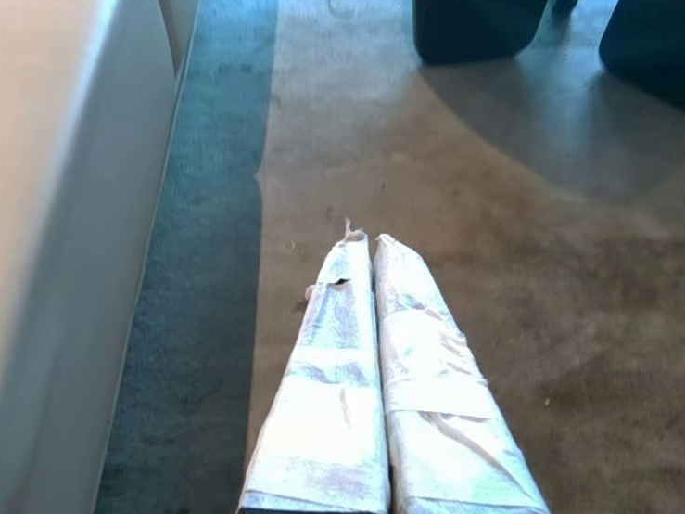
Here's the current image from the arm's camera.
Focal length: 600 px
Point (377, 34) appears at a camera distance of 1304mm.
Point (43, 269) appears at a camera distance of 423mm.
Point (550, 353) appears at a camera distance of 871mm.
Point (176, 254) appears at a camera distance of 946mm.
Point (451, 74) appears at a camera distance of 1232mm.
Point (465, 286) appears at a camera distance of 933mm.
